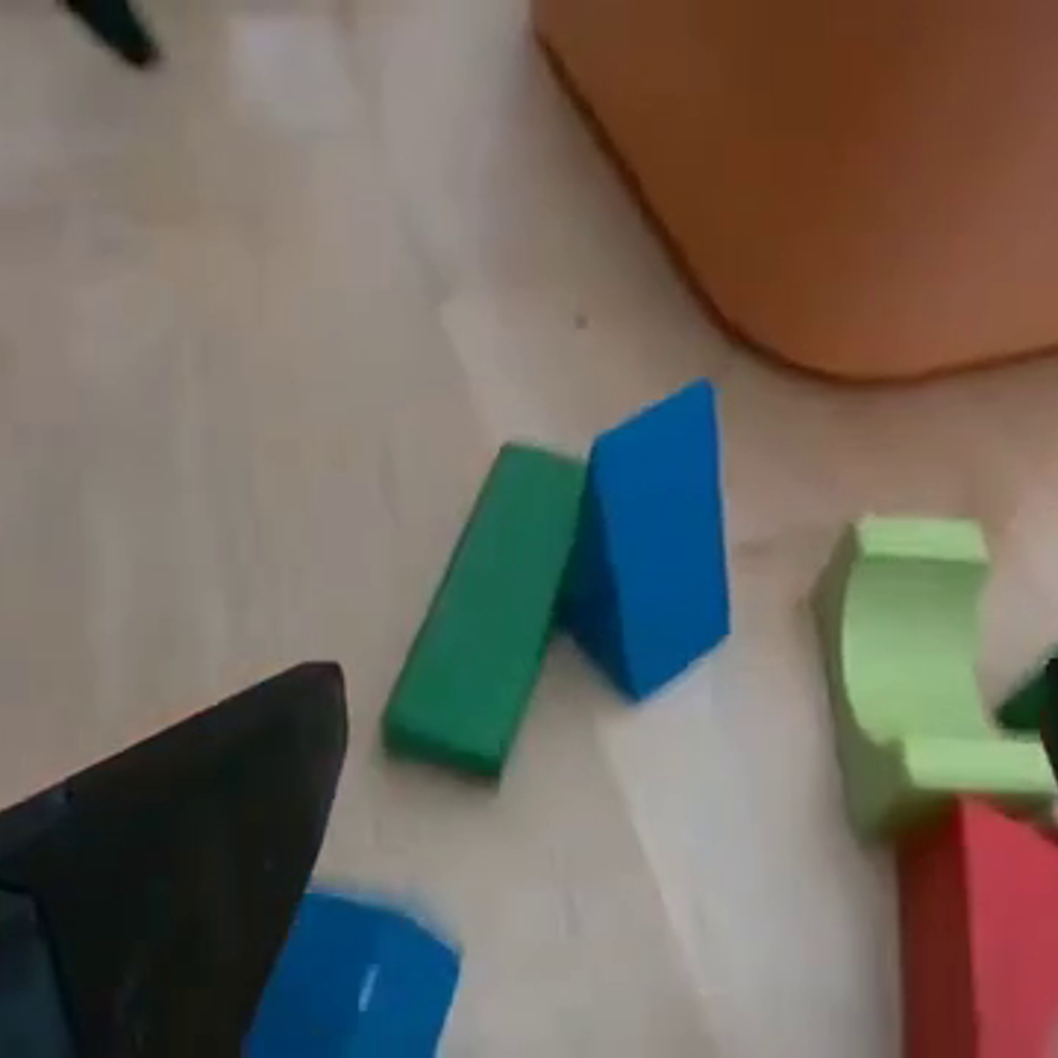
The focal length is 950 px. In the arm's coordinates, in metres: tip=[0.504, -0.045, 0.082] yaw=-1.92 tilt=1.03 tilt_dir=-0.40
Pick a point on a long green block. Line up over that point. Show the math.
Long green block: at (471, 662)
Where the gripper would land: (621, 917)
Gap right in the picture ~ -0.031 m
Gap up in the picture ~ 0.043 m
Picture right, in the arm's axes = (cos(yaw), sin(yaw)) = (cos(-1.92), sin(-1.92)) = (-0.342, -0.940)
Picture up, in the arm's axes = (-sin(yaw), cos(yaw)) = (0.940, -0.342)
Move = gap right * picture right + gap up * picture up = -0.031 * (-0.342, -0.940) + 0.043 * (0.940, -0.342) = (0.051, 0.014) m
New position = tip + move = (0.504, -0.045) + (0.051, 0.014) = (0.555, -0.031) m
Length of the move = sqrt(0.051**2 + 0.014**2) = 0.053 m
Lined up before moving (within 0.02 m)? 0.053 >= 0.02, so no
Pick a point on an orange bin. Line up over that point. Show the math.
Orange bin: at (941, 174)
Where the gripper would land: (621, 917)
Gap right in the picture ~ 0.066 m
Gap up in the picture ~ 0.136 m
Picture right, in the arm's axes = (cos(yaw), sin(yaw)) = (cos(-1.92), sin(-1.92)) = (-0.342, -0.940)
Picture up, in the arm's axes = (-sin(yaw), cos(yaw)) = (0.940, -0.342)
Move = gap right * picture right + gap up * picture up = 0.066 * (-0.342, -0.940) + 0.136 * (0.940, -0.342) = (0.105, -0.109) m
New position = tip + move = (0.504, -0.045) + (0.105, -0.109) = (0.609, -0.154) m
Length of the move = sqrt(0.105**2 + (-0.109)**2) = 0.151 m
Lined up before moving (within 0.02 m)? 0.151 >= 0.02, so no
